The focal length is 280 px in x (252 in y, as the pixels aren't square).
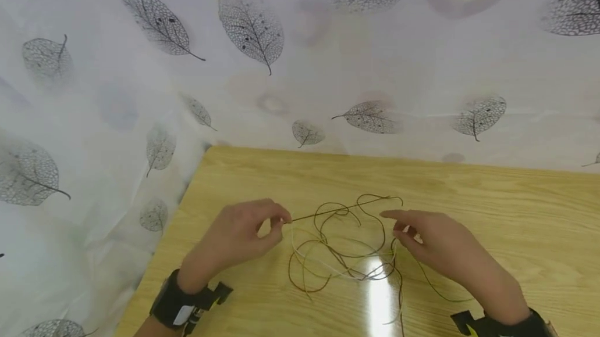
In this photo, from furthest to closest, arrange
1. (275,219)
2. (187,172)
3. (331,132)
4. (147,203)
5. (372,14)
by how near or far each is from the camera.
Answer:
(187,172) > (331,132) > (147,203) > (275,219) > (372,14)

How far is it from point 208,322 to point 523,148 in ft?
2.323

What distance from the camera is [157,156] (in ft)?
1.893

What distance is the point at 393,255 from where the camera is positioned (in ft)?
1.777

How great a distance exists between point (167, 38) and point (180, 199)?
0.405 metres

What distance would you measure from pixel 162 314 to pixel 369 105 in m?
0.496

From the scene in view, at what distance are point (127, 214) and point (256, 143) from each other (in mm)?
343

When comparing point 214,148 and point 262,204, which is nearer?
point 262,204

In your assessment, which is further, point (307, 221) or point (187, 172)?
point (187, 172)

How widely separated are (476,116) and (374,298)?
402 mm

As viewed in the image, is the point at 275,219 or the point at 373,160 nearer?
the point at 275,219

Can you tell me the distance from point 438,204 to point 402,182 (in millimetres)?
85

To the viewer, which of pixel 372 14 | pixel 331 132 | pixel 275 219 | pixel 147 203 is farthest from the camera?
pixel 331 132

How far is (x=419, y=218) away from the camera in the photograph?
0.402 metres

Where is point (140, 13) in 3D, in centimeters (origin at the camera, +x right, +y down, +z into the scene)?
(-25.4, -27.4, 41.2)

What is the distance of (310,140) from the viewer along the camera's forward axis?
2.166 ft

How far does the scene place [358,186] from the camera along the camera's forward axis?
0.625 m

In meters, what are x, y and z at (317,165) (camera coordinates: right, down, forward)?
(0.044, -0.009, 0.683)

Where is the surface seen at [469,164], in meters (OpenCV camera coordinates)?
(0.375, -0.011, 0.630)

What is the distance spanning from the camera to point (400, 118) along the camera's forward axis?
0.544 metres

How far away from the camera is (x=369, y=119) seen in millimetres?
566

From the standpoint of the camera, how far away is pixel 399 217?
430 mm

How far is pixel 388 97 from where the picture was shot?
49.9 centimetres
